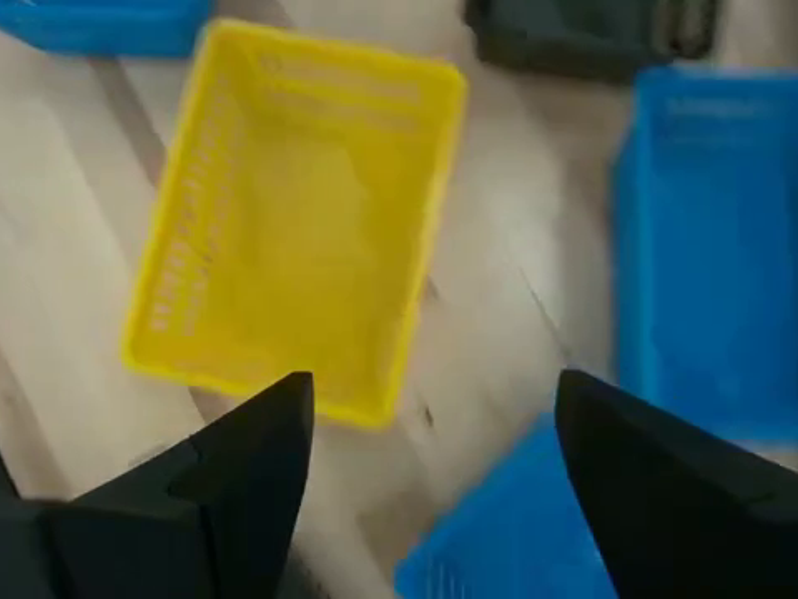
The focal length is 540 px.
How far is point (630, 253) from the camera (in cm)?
24.2
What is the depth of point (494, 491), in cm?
25.4
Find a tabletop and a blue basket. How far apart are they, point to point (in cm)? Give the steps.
Tabletop: pixel (34, 218), depth ≈ 28.2 cm
Blue basket: pixel (762, 250), depth ≈ 27.3 cm
Difference in the image plane ≈ 38.0 cm
Depth difference = 28.2 − 27.3 = 0.9 cm
Straight-line distance = √(difference in the image plane² + depth difference²) = √(38.0² + 0.9²) = 38.0 cm
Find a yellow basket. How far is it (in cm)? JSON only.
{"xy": [295, 242], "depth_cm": 27.7}
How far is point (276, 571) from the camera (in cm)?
8.3
